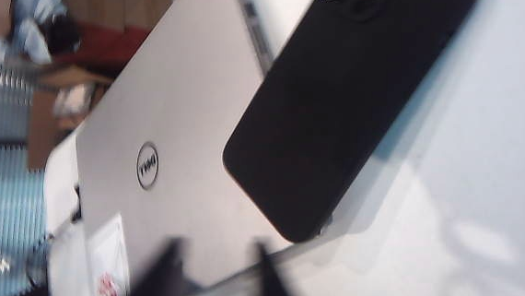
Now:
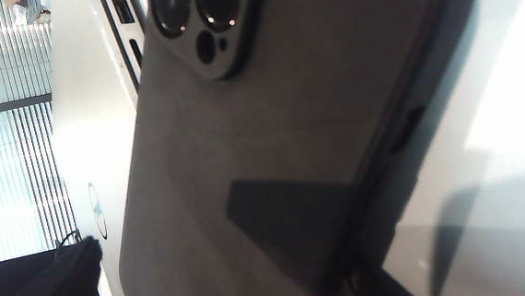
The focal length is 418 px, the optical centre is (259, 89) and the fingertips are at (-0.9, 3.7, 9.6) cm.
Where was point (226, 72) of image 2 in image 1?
[370, 16]
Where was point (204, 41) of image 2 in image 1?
[358, 5]
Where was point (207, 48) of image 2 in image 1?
[358, 8]
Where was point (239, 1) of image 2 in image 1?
out of view
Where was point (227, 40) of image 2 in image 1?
[375, 3]
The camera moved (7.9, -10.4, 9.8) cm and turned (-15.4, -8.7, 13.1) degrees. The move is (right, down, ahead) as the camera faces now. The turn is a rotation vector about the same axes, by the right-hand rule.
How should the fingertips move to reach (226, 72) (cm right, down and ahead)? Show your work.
In image 1: (370, 16)
Lens distortion: small
Corrected for the turn = (370, 16) rotated by (15.4, 8.7, -13.1) degrees = (419, -152)
Shift in y = -152 - 72 = -224 px
Pixels from centre = -152 - 89 = -241 px
Depth = (focal length * move down - pixels from centre * move ahead) / shift = (418 * (-10.4) - (-241) * 9.8) / (-224) = (-4347.2 - (-2361.8)) / (-224) = -1985.4 / (-224) = 8.9 cm
Right of the camera = (x - centre x) * depth / focal length = (226 - 259) * 8.9 / 418 = -0.7 cm
Down from the camera = (y - centre y) * depth / focal length = (72 - 89) * 8.9 / 418 = -0.4 cm
From the fingertips = (right, down, depth) - fingertips = (-0.7, -0.4, 8.9) - (-0.9, 3.7, 9.6) = (0.2, -4.1, -0.7) cm
Is that point where the fingertips would close? no
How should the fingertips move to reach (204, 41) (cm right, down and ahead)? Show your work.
In image 1: (358, 5)
Lens distortion: small
Corrected for the turn = (358, 5) rotated by (15.4, 8.7, -13.1) degrees = (403, -161)
Shift in y = -161 - 41 = -202 px
Pixels from centre = -161 - 89 = -250 px
Depth = (focal length * move down - pixels from centre * move ahead) / shift = (418 * (-10.4) - (-250) * 9.8) / (-202) = (-4347.2 - (-2450)) / (-202) = -1897.2 / (-202) = 9.4 cm
Right of the camera = (x - centre x) * depth / focal length = (204 - 259) * 9.4 / 418 = -1.2 cm
Down from the camera = (y - centre y) * depth / focal length = (41 - 89) * 9.4 / 418 = -1.1 cm
From the fingertips = (right, down, depth) - fingertips = (-1.2, -1.1, 9.4) - (-0.9, 3.7, 9.6) = (-0.3, -4.8, -0.2) cm
Is that point where the fingertips would close? no
